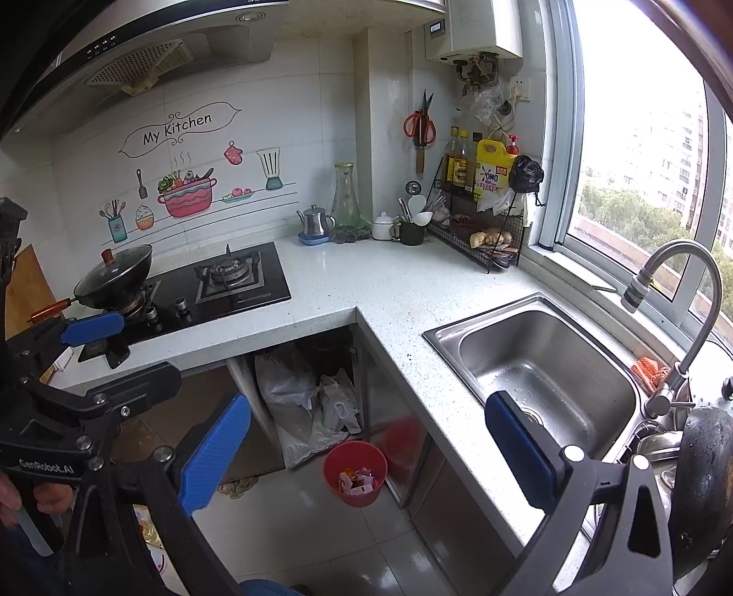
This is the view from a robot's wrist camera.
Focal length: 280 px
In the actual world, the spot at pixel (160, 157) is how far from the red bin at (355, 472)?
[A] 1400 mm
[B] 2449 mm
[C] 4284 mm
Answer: A
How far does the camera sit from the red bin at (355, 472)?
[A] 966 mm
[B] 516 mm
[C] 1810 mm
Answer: A
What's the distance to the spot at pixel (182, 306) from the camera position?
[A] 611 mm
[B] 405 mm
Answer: A
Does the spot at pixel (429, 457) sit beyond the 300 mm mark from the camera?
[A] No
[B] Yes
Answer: B
